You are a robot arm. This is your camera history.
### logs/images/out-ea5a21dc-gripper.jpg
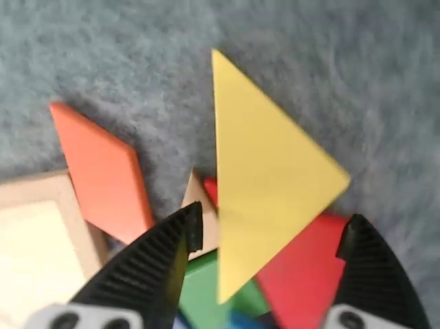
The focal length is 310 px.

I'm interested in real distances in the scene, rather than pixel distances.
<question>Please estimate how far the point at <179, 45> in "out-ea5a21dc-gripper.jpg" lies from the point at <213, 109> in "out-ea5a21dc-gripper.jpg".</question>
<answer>Roughly 27 mm</answer>
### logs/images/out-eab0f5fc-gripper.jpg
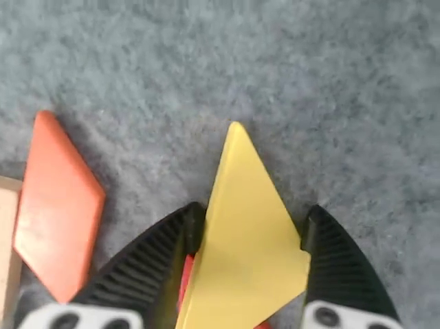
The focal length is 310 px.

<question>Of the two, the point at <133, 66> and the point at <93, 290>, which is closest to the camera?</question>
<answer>The point at <93, 290></answer>
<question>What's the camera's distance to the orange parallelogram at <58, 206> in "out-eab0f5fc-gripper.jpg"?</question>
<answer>Roughly 108 mm</answer>
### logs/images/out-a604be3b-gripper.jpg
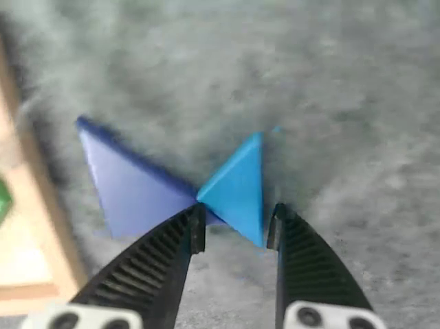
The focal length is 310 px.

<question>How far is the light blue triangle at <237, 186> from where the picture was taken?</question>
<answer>Roughly 114 mm</answer>
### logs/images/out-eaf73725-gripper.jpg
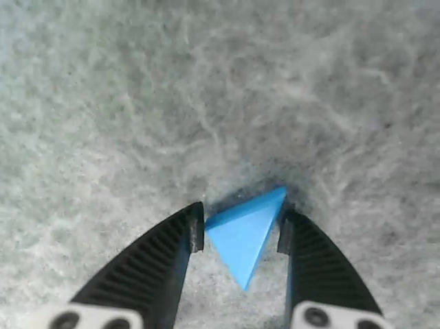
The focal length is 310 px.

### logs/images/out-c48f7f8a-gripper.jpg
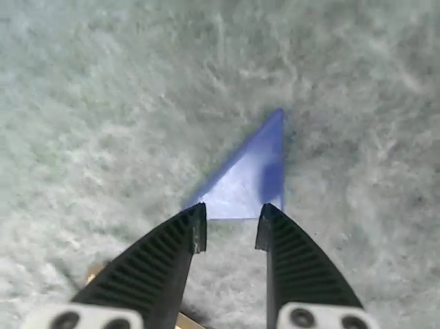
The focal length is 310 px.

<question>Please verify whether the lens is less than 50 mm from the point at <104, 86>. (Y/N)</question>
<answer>N</answer>
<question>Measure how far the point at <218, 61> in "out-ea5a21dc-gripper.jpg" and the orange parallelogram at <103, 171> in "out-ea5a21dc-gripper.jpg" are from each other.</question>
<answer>Roughly 62 mm</answer>
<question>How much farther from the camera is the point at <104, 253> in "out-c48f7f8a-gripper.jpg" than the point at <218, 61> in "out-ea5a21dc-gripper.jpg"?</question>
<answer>54 mm</answer>
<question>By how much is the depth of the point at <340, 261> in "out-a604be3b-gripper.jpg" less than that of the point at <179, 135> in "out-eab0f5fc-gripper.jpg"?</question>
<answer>20 mm</answer>
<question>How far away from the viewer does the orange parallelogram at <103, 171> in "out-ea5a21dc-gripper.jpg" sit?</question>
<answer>Roughly 125 mm</answer>
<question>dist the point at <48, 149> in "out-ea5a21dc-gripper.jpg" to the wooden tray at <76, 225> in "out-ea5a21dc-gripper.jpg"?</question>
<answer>Roughly 35 mm</answer>
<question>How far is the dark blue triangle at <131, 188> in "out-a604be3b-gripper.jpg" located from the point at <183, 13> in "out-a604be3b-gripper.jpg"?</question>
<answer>Roughly 65 mm</answer>
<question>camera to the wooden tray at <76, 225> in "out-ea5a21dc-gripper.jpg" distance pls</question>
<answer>Roughly 133 mm</answer>
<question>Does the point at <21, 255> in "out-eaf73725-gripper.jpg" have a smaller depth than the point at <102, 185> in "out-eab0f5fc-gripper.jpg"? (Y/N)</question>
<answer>N</answer>
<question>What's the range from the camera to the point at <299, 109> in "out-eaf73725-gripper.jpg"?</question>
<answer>Roughly 103 mm</answer>
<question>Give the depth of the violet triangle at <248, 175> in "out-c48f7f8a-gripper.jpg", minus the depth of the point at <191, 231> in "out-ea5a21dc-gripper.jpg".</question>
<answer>26 mm</answer>
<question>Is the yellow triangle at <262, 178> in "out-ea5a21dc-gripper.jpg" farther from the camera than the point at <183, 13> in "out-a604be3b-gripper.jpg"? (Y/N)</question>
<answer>Y</answer>
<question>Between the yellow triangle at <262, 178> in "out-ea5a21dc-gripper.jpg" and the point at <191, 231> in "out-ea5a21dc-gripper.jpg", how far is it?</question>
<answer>Roughly 34 mm</answer>
